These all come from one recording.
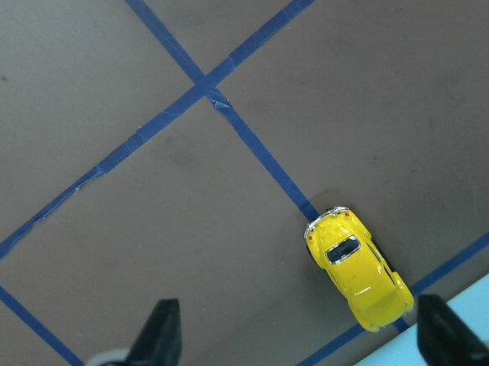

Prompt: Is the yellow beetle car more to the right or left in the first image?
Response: right

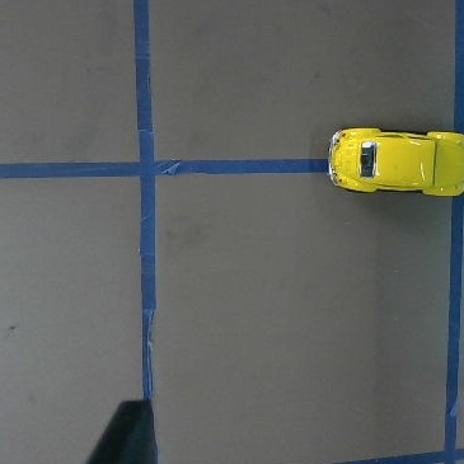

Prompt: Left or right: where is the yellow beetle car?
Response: right

